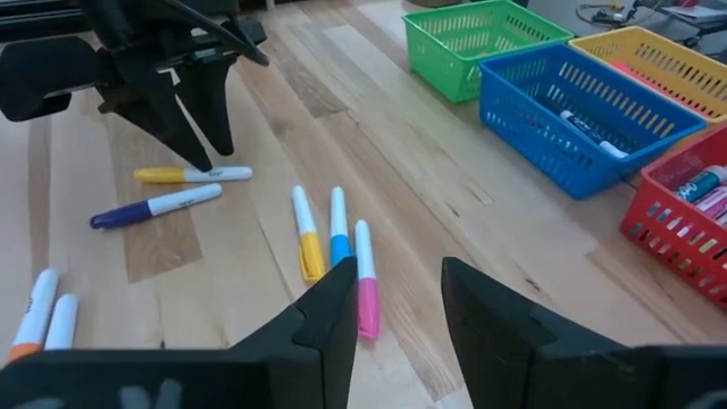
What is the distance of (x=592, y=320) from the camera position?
0.766 ft

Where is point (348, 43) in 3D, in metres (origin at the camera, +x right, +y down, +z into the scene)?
(-0.022, -0.209, 0.472)

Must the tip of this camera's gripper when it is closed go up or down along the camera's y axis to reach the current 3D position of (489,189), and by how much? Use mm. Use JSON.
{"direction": "up", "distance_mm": 33}

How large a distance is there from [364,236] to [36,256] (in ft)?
0.716

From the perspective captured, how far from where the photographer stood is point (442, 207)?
29.2 cm

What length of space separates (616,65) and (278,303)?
0.441 m

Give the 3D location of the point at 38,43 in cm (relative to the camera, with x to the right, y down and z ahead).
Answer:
(-17.4, -8.7, 19.5)

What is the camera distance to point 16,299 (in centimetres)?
22.3

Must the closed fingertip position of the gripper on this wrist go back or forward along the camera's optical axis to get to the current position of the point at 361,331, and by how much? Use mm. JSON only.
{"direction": "forward", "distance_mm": 105}

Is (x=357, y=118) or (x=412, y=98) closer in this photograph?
(x=357, y=118)

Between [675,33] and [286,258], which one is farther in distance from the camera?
[675,33]

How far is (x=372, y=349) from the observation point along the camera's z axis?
0.214 m

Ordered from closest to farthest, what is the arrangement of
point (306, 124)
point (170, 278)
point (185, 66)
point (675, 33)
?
point (170, 278), point (185, 66), point (306, 124), point (675, 33)

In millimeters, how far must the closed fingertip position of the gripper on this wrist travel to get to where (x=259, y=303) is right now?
148

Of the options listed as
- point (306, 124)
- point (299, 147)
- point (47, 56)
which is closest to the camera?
point (47, 56)

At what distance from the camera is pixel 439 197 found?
299 millimetres

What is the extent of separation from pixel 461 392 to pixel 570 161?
19.4cm

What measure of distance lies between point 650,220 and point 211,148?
346 mm

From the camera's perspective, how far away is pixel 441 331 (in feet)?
0.735

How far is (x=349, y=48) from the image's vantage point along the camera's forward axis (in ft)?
1.518

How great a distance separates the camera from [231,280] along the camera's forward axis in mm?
239

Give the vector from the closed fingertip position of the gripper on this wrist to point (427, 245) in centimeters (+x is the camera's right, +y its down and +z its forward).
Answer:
(3.4, 1.0, 15.7)

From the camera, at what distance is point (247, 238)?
10.33 inches

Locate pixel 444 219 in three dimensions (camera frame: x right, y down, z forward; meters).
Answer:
(0.061, 0.010, 0.283)

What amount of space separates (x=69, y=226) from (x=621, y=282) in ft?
1.280

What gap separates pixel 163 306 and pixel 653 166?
331 millimetres

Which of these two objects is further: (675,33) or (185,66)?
(675,33)
